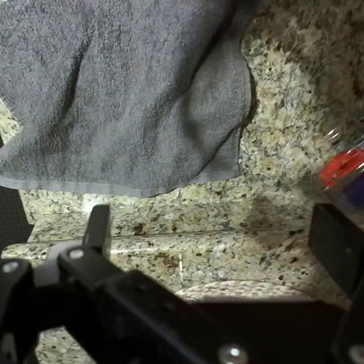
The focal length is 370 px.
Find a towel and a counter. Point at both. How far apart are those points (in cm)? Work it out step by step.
Towel: at (121, 111), depth: about 52.4 cm
Counter: at (282, 116), depth: about 53.1 cm
Difference in the image plane: about 23.0 cm
Depth difference = 53.1 - 52.4 = 0.7 cm
Straight-line distance = sqrt(difference in the image plane^2 + depth difference^2) = sqrt(23.0^2 + 0.7^2) = 23.0 cm
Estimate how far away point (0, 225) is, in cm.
174.4
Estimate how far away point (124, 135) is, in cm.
53.9
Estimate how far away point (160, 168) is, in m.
0.541
